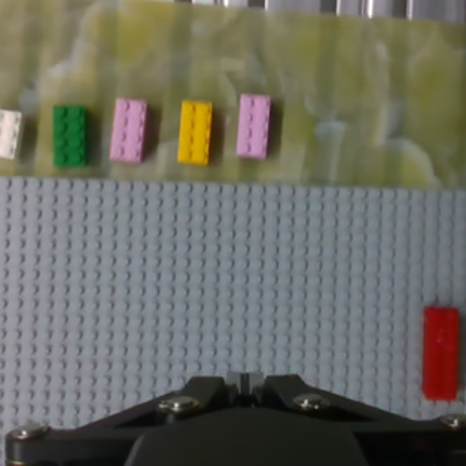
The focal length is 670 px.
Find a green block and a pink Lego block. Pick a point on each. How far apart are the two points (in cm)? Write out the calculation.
Green block: pixel (67, 113), depth: about 35.3 cm
Pink Lego block: pixel (256, 103), depth: about 35.8 cm
Offset in the image plane: about 9.9 cm
Depth offset = 35.8 - 35.3 = 0.5 cm
Total distance = sqrt(offset in the image plane^2 + depth offset^2) = sqrt(9.9^2 + 0.5^2) = 9.9 cm
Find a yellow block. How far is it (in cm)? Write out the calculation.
Position in the image: (197, 109)
Edges: (192, 162), (197, 101)
Span in the image = sqrt((197 - 192)^2 + (162 - 101)^2) = 61 px
Actual span: about 3.2 cm
Depth = focal length * actual span / span in the image = 670 * 3.2 / 61 = 35.1 cm
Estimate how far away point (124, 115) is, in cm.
35.5
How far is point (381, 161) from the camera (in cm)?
37.0
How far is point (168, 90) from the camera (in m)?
0.37
